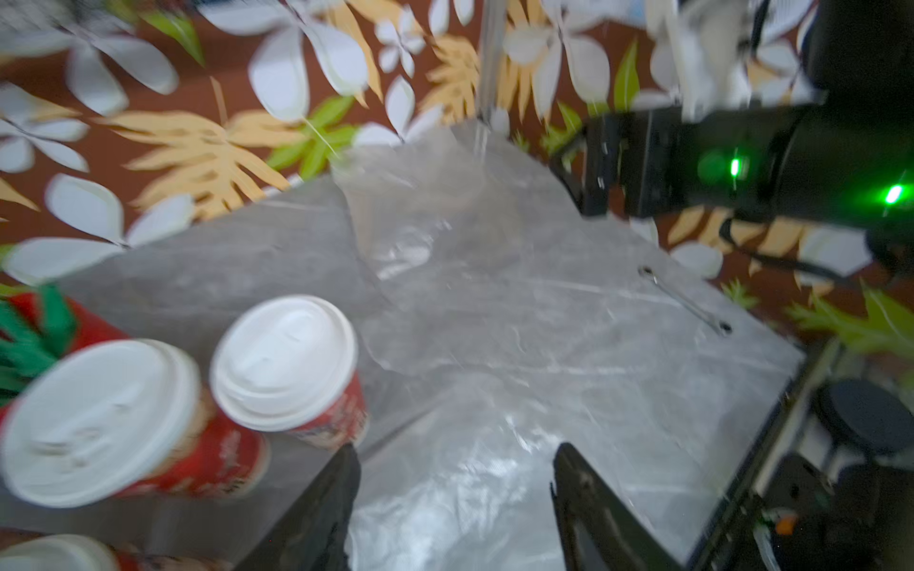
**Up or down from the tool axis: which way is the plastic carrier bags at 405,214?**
Down.

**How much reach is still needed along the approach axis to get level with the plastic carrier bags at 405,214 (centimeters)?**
Approximately 37.8 cm.

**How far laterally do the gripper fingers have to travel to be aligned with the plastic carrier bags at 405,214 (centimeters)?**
6.9 cm to the left.

